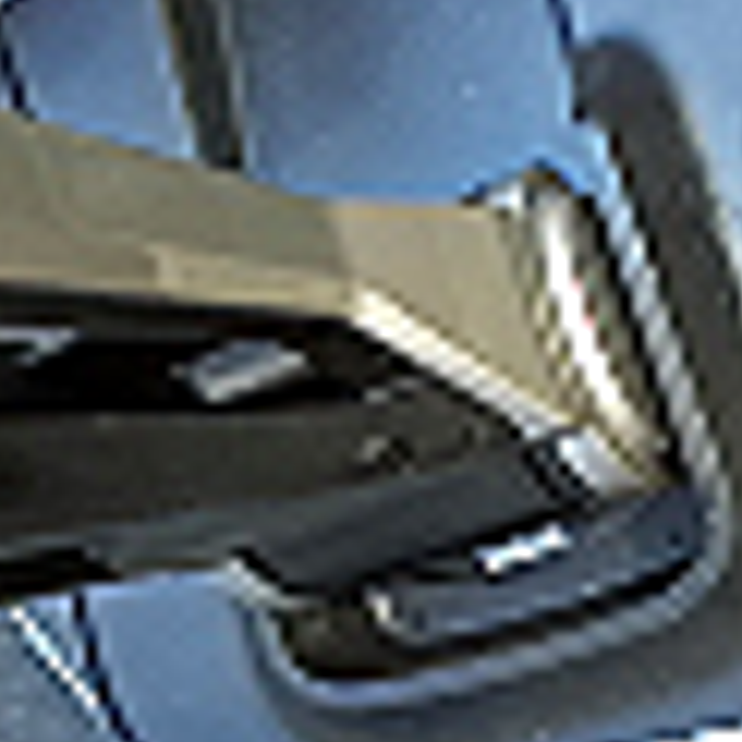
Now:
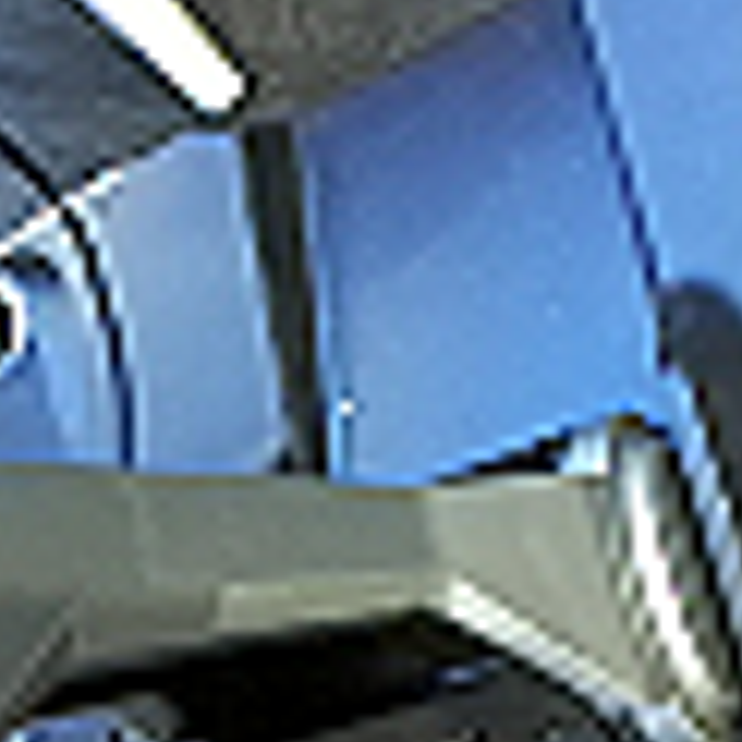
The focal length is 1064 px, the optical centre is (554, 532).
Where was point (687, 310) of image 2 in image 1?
[601, 63]
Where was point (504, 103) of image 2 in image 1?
out of view
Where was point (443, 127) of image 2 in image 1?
out of view
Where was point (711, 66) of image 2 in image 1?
out of view
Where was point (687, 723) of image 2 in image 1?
[613, 457]
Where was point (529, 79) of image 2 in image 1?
out of view
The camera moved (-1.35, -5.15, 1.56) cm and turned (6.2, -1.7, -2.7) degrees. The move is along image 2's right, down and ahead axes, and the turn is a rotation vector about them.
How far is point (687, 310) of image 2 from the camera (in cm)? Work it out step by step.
Same point in image 1: (601, 63)
Lens distortion: small
Corrected for the turn = (601, 63) rotated by (-6.2, 1.7, 2.7) degrees = (649, 197)
Disparity in y = 197 - 310 = -113 px
Pixels from centre = 197 - 532 = -335 px
Depth = (focal length * move down - pixels from centre * move ahead) / disparity = (1064 * (-5.15) - (-335) * 1.56) / (-113) = (-5479.6 - (-522.6)) / (-113) = -4957 / (-113) = 43.9 cm
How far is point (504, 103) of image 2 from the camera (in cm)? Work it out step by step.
Same point in image 1: out of view, so can't triangulate
Depth by eye ~ 54.4 cm
